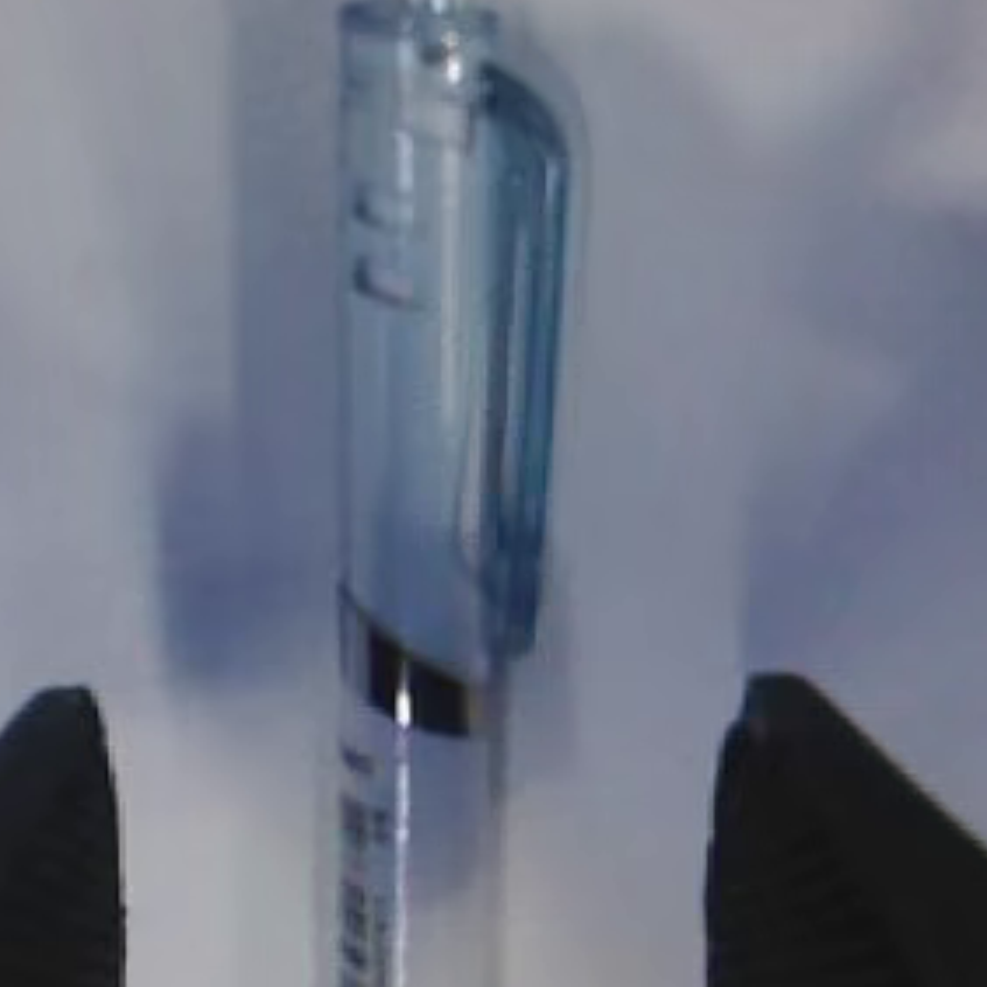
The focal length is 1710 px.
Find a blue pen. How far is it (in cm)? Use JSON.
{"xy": [456, 155], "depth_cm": 11.6}
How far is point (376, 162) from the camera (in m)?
0.116
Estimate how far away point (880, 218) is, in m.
0.121
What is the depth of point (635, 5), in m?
0.118
